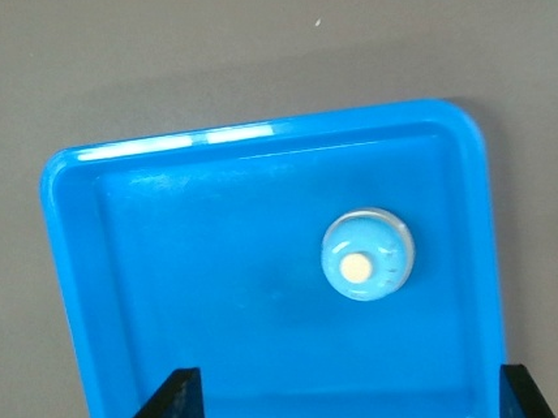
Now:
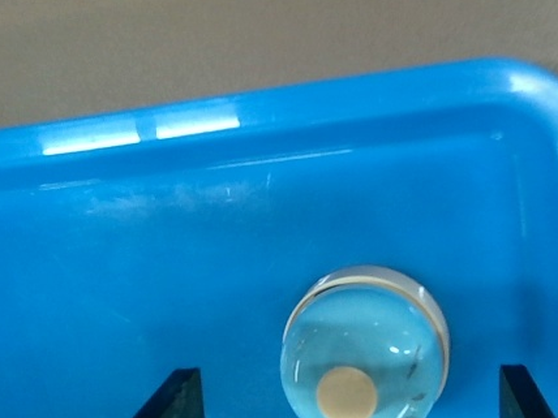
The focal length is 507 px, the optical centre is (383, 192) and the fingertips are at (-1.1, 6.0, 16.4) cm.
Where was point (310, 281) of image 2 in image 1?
[337, 215]
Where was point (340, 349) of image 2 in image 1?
[353, 245]
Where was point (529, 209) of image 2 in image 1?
[452, 177]
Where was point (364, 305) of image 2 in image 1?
[365, 224]
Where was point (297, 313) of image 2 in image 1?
[330, 230]
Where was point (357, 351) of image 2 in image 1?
[361, 246]
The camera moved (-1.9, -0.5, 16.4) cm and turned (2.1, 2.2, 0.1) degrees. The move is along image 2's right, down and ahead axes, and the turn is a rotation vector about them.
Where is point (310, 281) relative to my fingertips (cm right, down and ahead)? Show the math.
Same point in image 1: (337, 215)
Lens distortion: small
With the camera's turn undone = (337, 215) rotated by (-2.1, -2.2, -0.1) degrees = (317, 234)
Shift in y = 234 - 281 = -47 px
Pixels from centre = 234 - 192 = 42 px
Depth = (focal length * move down - pixels from centre * move ahead) / shift = (507 * (-0.5) - 42 * 16.4) / (-47) = (-253.5 - 688.8) / (-47) = -942.3 / (-47) = 20.0 cm
Right of the camera = (x - centre x) * depth / focal length = (310 - 383) * 20.0 / 507 = -2.9 cm
Down from the camera = (y - centre y) * depth / focal length = (281 - 192) * 20.0 / 507 = 3.5 cm
Offset = (right, down, depth) - fingertips = (-2.9, 3.5, 20.0) - (-1.1, 6.0, 16.4) = (-1.8, -2.5, 3.6) cm
Between the fingers? no
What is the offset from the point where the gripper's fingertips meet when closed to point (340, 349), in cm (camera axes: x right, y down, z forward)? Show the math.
Same point in image 1: (353, 245)
Lens distortion: small
With the camera's turn undone = (353, 245) rotated by (-2.1, -2.2, -0.1) degrees = (333, 264)
Shift in y = 264 - 349 = -85 px
Pixels from centre = 264 - 192 = 72 px
Depth = (focal length * move down - pixels from centre * move ahead) / shift = (507 * (-0.5) - 72 * 16.4) / (-85) = (-253.5 - 1180.8) / (-85) = -1434.3 / (-85) = 16.9 cm
Right of the camera = (x - centre x) * depth / focal length = (340 - 383) * 16.9 / 507 = -1.4 cm
Down from the camera = (y - centre y) * depth / focal length = (349 - 192) * 16.9 / 507 = 5.2 cm
Offset = (right, down, depth) - fingertips = (-1.4, 5.2, 16.9) - (-1.1, 6.0, 16.4) = (-0.3, -0.8, 0.5) cm
Between the fingers? maybe
